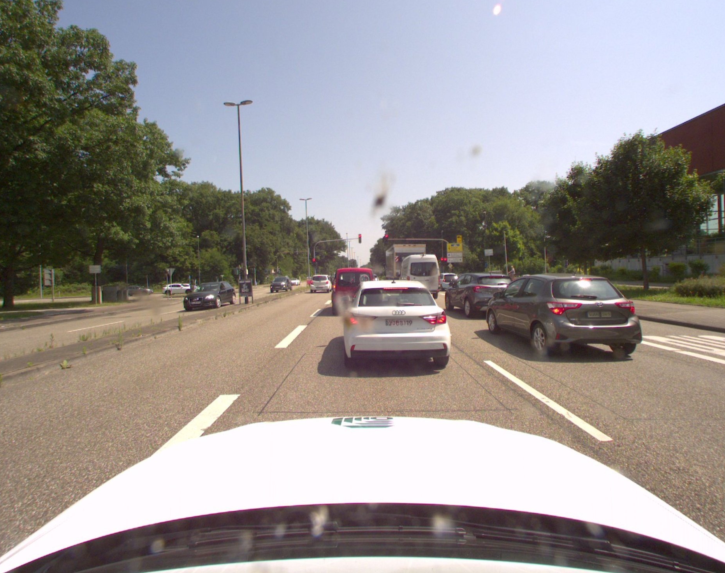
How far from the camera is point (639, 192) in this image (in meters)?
19.0

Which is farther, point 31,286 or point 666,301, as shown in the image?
point 31,286

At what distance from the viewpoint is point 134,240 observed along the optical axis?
33271 millimetres

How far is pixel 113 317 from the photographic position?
1910cm

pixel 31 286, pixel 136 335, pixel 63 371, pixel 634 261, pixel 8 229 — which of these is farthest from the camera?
pixel 31 286

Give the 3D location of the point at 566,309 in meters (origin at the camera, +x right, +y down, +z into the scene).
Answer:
(3.56, 0.38, 6.70)

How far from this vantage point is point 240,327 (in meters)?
11.1

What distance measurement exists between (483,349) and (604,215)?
16912 millimetres

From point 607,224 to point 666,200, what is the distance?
8.39 ft

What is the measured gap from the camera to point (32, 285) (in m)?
68.4

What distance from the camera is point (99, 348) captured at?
725 centimetres

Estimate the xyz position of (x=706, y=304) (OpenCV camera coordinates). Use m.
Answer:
(12.05, 0.62, 13.50)

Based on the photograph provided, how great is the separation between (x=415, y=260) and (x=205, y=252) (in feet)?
205

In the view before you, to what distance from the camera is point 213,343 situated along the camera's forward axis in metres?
8.54

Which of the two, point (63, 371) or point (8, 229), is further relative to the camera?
point (8, 229)

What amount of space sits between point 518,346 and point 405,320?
10.5 feet

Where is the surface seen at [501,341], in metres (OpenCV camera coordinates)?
(3.07, 1.19, 8.50)

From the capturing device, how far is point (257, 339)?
29.7 feet

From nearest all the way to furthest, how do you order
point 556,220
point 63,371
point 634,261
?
1. point 63,371
2. point 556,220
3. point 634,261

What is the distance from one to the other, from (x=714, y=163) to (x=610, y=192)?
51.6 feet

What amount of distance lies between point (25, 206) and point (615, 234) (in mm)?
29085

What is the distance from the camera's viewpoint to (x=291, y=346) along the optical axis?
8.00m
